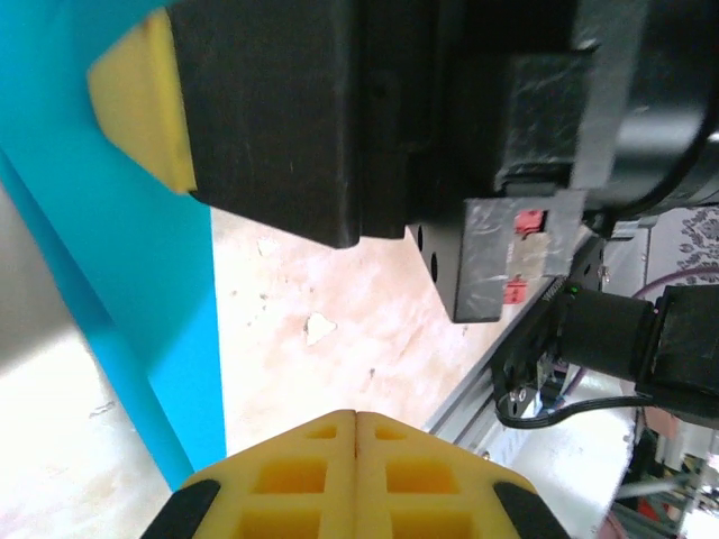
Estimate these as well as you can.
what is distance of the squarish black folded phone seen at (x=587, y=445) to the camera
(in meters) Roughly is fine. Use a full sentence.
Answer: This photo doesn't show any squarish black folded phone.
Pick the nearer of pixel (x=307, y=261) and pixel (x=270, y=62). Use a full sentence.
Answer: Of pixel (x=270, y=62) and pixel (x=307, y=261), the one nearer the lens is pixel (x=270, y=62).
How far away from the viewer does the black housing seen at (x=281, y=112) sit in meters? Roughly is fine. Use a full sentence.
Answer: The z-distance from the camera to the black housing seen at (x=281, y=112) is 0.08 meters.
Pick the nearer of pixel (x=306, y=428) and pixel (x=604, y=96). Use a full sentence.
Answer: When pixel (x=306, y=428) and pixel (x=604, y=96) are compared by distance to the camera, the closer is pixel (x=604, y=96).
